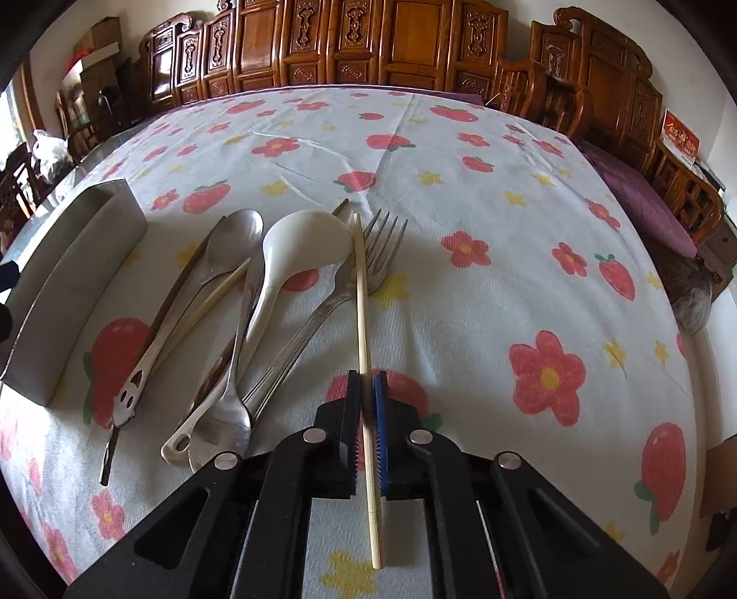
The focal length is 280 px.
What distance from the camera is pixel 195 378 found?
0.129 meters

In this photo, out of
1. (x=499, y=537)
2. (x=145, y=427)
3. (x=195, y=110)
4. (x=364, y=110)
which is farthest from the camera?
(x=195, y=110)

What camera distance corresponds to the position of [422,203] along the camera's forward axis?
20.8cm

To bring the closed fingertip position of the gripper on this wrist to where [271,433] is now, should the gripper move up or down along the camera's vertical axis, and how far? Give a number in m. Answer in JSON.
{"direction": "down", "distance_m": 0.020}

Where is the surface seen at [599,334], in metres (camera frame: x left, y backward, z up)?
(-0.159, -0.145, -0.016)

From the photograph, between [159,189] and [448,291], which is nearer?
[448,291]

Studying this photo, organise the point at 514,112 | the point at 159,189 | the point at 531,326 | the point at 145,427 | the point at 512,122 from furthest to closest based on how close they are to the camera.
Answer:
1. the point at 514,112
2. the point at 512,122
3. the point at 159,189
4. the point at 531,326
5. the point at 145,427

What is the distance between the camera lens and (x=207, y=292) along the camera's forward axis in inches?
6.28

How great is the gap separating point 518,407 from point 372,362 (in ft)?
0.257

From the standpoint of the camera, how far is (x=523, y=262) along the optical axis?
0.177 m

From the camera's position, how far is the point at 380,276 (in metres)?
0.165

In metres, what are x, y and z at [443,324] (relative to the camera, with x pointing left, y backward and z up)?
(-0.041, -0.149, -0.007)

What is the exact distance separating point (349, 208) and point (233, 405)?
0.155m

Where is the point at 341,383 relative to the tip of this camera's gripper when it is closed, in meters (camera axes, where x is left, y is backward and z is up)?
(0.013, -0.002, 0.002)

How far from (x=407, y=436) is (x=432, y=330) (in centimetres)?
7.5

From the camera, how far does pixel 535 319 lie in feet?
0.496

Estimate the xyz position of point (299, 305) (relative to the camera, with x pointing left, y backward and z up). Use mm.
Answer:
(37, -155, 3)

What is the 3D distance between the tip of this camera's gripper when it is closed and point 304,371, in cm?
3.3

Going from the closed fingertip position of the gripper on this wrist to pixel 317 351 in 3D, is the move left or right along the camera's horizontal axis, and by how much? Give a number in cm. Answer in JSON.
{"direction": "left", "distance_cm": 2.6}

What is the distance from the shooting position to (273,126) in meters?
0.315

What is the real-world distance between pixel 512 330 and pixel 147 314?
0.232 m

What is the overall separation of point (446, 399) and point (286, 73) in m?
1.380

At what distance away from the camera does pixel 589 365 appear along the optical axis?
0.437ft

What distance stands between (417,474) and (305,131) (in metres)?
0.363

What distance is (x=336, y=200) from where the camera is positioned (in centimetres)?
20.9

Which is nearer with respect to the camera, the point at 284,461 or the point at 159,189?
the point at 284,461

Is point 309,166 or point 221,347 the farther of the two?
point 309,166
